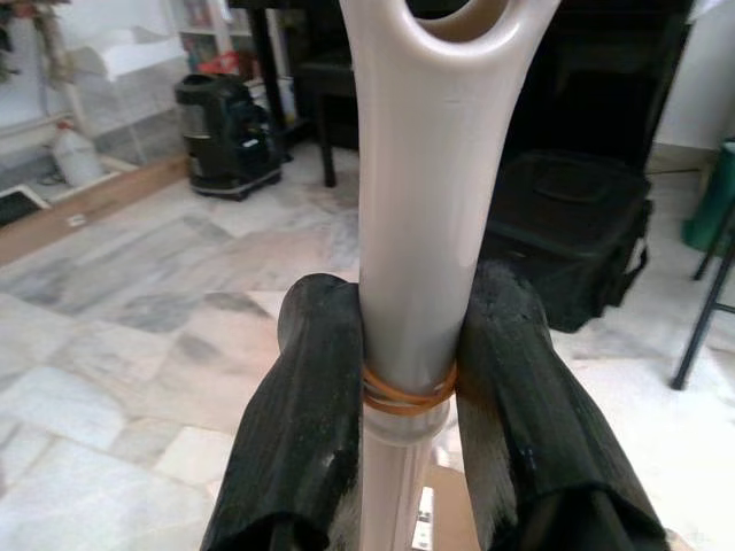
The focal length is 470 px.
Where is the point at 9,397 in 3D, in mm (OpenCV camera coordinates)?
(-810, 271, 1036)

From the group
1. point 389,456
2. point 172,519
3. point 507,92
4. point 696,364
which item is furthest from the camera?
point 696,364

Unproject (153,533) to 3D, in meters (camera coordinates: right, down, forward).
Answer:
(-0.379, 0.443, 0.800)

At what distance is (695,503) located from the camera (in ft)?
2.587

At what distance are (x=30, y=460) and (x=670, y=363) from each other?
132.9cm

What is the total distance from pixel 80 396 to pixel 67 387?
2.10 inches

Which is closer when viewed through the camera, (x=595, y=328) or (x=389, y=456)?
(x=389, y=456)

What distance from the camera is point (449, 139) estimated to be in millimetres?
64

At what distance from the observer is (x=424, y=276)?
0.077 m

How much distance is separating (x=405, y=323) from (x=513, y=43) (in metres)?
0.045

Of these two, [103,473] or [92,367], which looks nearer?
[103,473]

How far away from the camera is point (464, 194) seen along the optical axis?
7.1 centimetres

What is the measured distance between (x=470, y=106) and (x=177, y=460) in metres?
0.996

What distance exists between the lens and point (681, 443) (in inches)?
34.15

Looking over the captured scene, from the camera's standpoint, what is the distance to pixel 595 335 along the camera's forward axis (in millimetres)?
1080

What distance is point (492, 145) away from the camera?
7.0cm

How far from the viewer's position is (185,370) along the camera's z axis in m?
1.068
